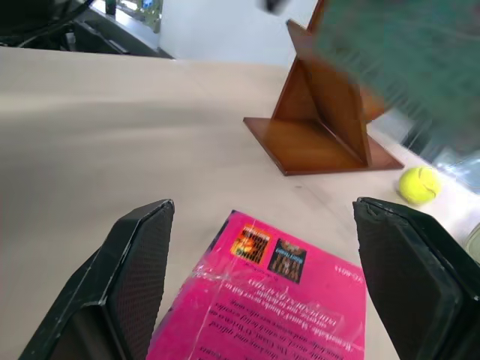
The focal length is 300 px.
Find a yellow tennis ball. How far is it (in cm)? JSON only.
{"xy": [418, 184], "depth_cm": 44.1}
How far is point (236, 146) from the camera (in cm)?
43.8
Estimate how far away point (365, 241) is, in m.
0.093
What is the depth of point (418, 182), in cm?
44.1
